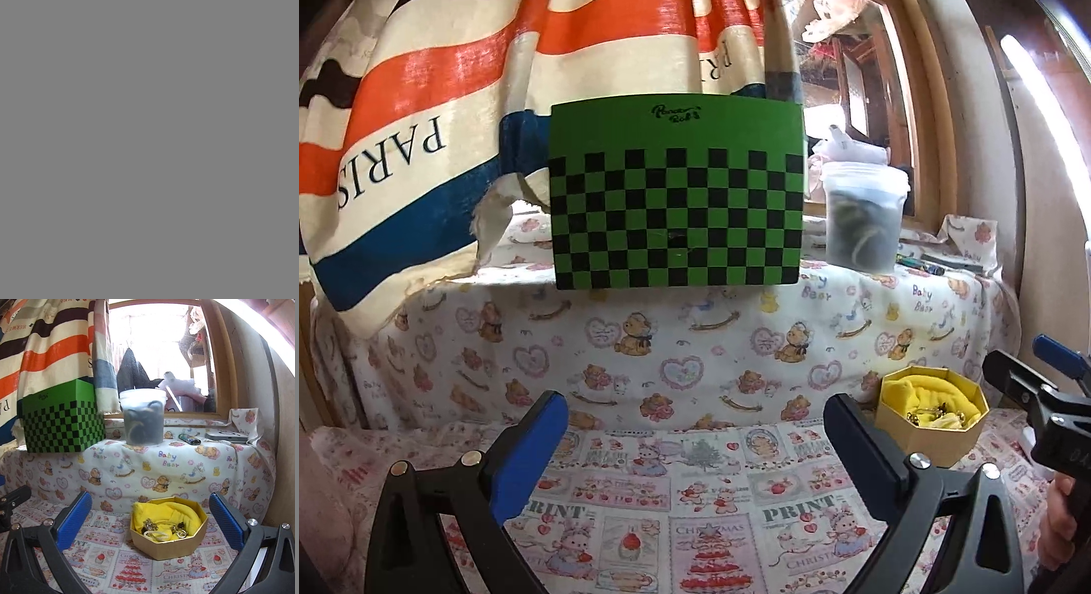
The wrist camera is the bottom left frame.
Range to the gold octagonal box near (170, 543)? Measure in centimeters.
Somewhere near 14.1 cm.
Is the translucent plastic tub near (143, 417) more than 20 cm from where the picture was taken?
Yes.
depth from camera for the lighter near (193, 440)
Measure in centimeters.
Close to 25.1 cm.
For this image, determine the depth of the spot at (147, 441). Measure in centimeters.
The spot at (147, 441) sits about 25.8 cm away.
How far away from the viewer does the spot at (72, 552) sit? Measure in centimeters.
Looks like 14.8 cm.
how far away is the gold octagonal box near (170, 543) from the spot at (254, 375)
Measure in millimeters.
Straight line: 427 mm.
